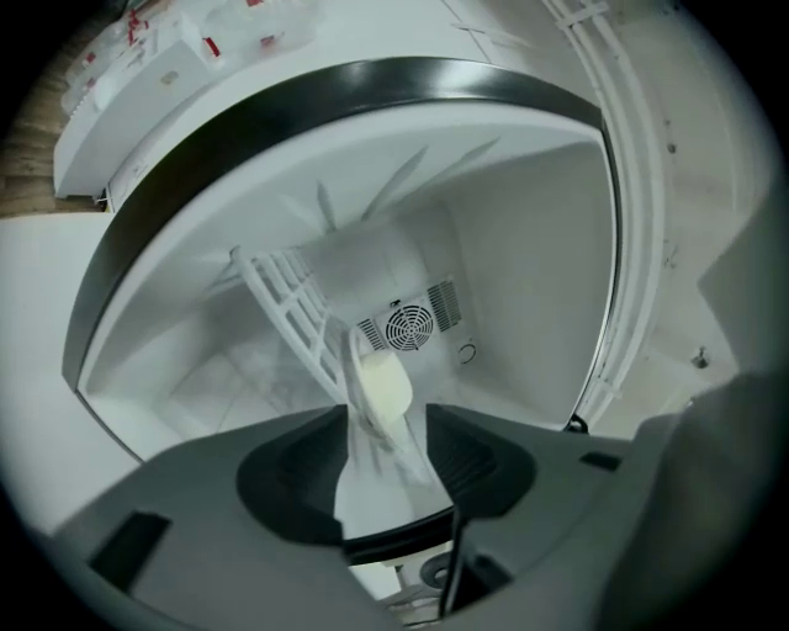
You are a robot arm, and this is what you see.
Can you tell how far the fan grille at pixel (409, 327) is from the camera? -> 30 centimeters
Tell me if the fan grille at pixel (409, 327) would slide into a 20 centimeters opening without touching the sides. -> yes
